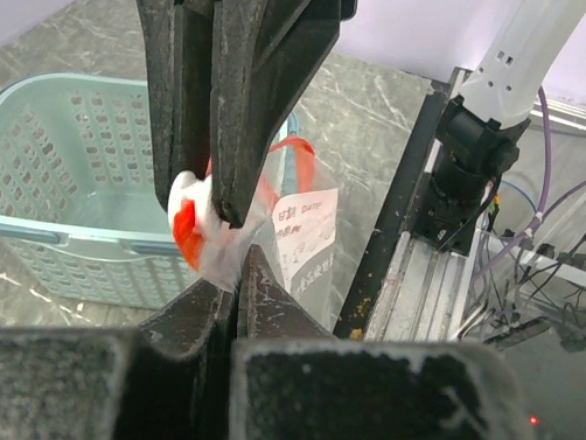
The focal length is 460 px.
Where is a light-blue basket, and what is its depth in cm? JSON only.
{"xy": [48, 172], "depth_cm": 51.2}
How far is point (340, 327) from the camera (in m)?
0.497
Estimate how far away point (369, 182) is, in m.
0.614
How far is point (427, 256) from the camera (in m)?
0.541
